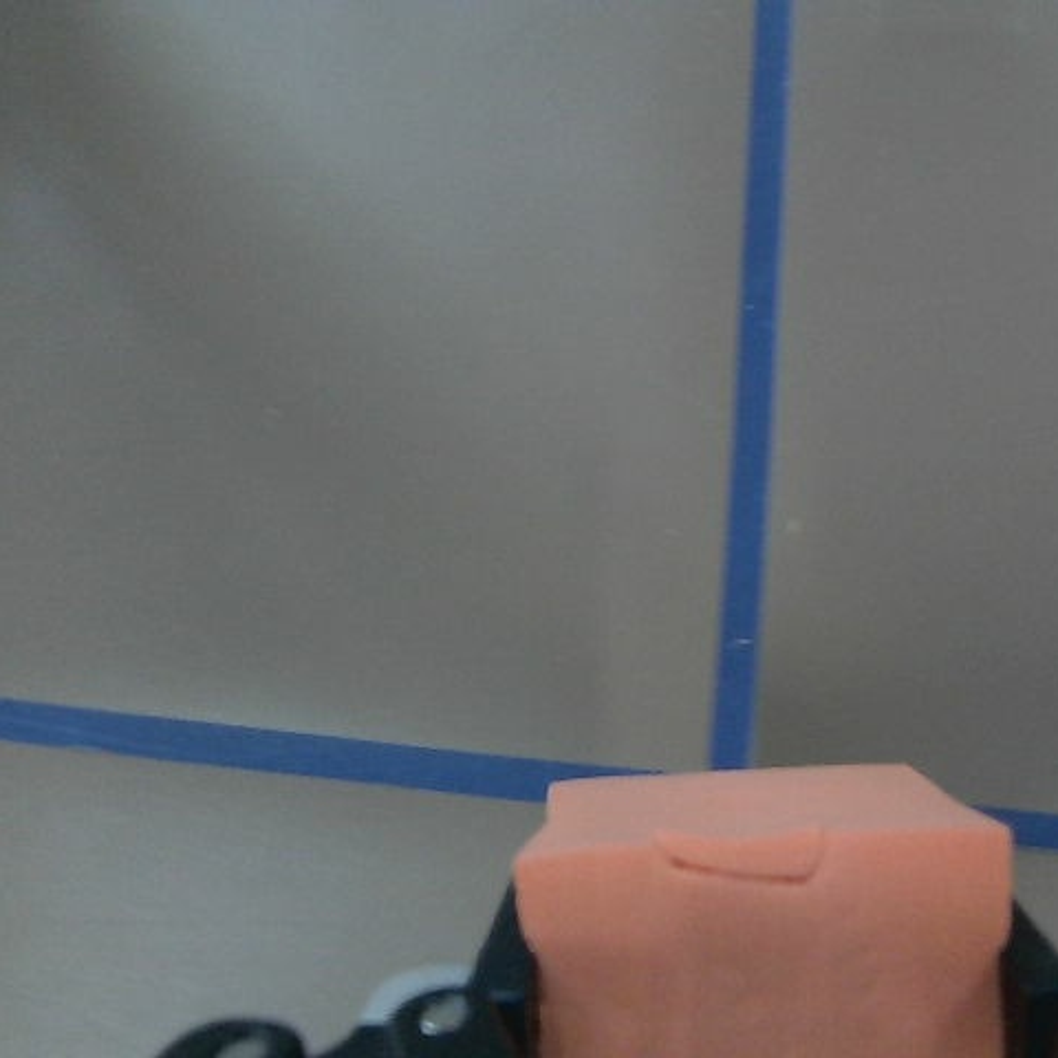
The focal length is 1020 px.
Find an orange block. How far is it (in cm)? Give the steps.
Pixel: (776, 913)
Opposite edges: (519, 911), (1008, 911)
Apparent span = 1008 - 519 = 489 px
Real span ≈ 5.9 cm
Distance from the camera = focal length × real span / apparent span = 1020 × 5.9 / 489 = 12.3 cm
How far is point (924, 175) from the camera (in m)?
0.265
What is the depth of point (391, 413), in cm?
25.7
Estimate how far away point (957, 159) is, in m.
0.266
